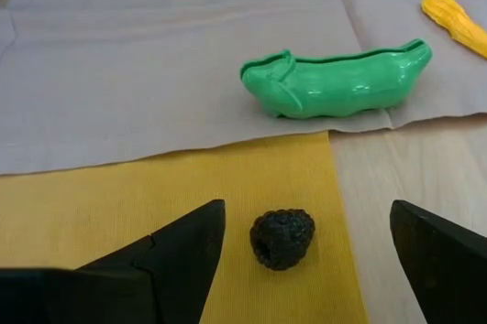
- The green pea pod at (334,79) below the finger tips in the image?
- No.
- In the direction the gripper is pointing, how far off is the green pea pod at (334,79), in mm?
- 49 mm ahead.
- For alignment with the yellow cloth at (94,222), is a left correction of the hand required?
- Yes.
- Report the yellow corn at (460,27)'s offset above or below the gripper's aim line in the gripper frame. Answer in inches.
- Move the gripper 2.8 in up.
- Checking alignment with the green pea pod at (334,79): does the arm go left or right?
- The green pea pod at (334,79)? right.
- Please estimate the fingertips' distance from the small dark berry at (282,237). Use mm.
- roughly 14 mm
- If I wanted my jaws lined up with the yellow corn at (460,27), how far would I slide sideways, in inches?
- For the yellow corn at (460,27): 4.1 in right.
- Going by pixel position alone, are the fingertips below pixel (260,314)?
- No.
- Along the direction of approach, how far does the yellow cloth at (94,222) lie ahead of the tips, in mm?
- About 14 mm along the axis.
